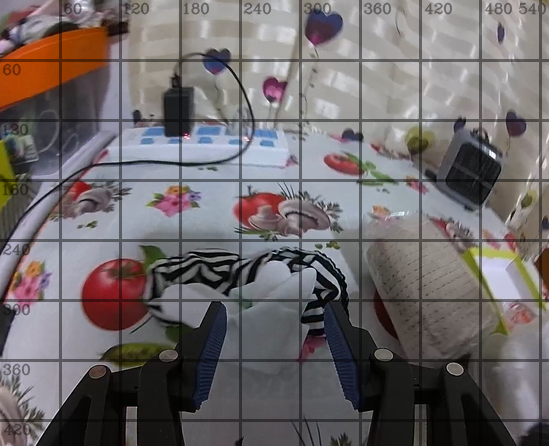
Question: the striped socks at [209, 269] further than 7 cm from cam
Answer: yes

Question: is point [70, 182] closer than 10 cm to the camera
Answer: no

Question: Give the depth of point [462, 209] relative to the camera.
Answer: 36.8 cm

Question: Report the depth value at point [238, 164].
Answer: 32.6 cm

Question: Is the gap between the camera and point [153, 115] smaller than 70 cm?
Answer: yes

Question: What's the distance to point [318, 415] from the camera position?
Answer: 12.2 cm

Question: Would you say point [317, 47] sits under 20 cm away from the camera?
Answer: no

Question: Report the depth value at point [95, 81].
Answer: 32.3 cm

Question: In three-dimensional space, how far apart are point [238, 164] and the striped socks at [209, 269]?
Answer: 19.8 cm

